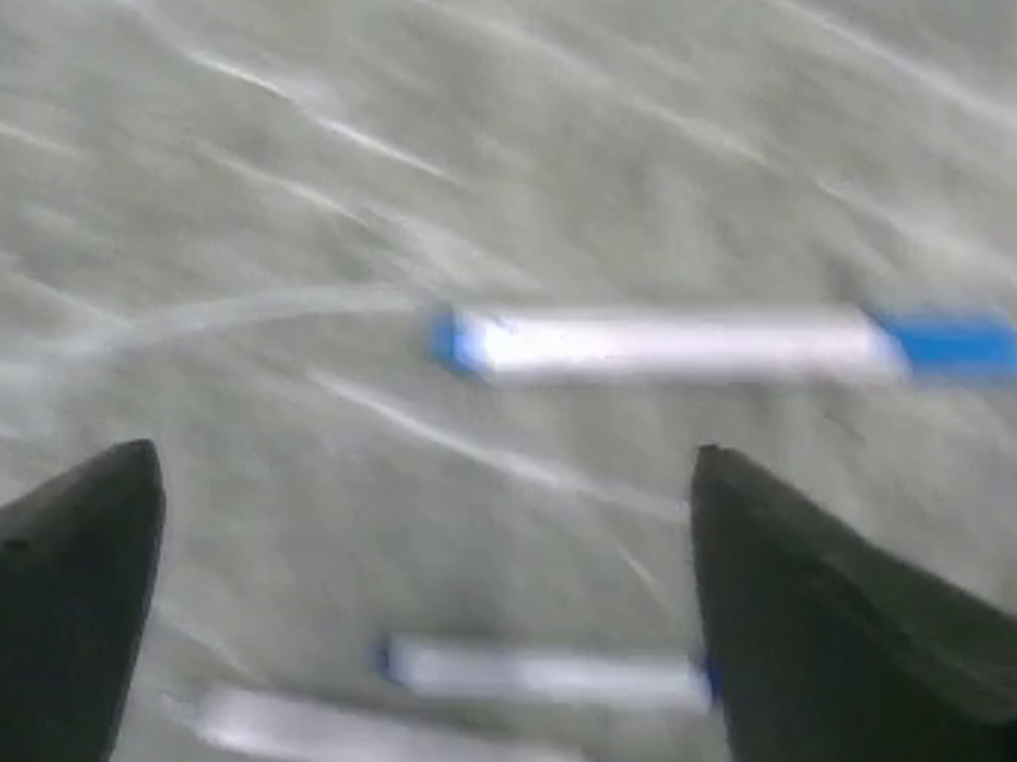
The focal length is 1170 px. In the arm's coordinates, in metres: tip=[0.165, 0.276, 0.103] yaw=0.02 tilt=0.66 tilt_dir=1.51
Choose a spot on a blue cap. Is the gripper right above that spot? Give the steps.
Blue cap: pixel (944, 348)
Spot straight below the gripper: (410, 321)
Error right in the image ≈ 0.115 m
Error up in the image ≈ -0.007 m
Image right, in the arm's axes = (cos(yaw), sin(yaw)) = (cos(0.02), sin(0.02)) = (1.000, 0.020)
Image up, in the arm's axes = (-sin(yaw), cos(yaw)) = (-0.020, 1.000)
Move = error right · image right + error up · image up = 0.115 · (1.000, 0.020) + (-0.007) · (-0.020, 1.000) = (0.115, -0.005) m
Target = tip + move = (0.165, 0.276) + (0.115, -0.005) = (0.280, 0.271) m
Distance to move = √(0.115² + (-0.005)²) = 0.115 m
Lined up (within 0.02 m)? 0.115 ≥ 0.02, so no
